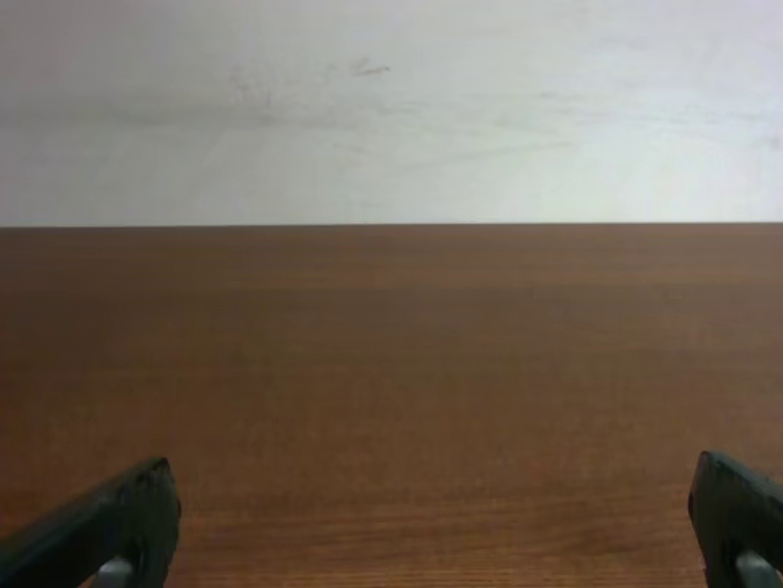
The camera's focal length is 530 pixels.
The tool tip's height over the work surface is 172 millimeters.
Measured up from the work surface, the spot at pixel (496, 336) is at 0 millimeters.
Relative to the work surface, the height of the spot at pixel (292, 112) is 130 millimeters.
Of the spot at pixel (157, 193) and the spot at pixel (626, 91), the spot at pixel (157, 193) is lower.
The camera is 250 millimeters above the work surface.
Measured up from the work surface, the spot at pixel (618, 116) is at 125 millimeters.
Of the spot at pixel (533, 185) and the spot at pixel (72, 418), the spot at pixel (72, 418) is lower.
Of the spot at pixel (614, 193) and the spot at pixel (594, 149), the spot at pixel (594, 149) is higher.
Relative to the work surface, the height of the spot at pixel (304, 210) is 19 millimeters.
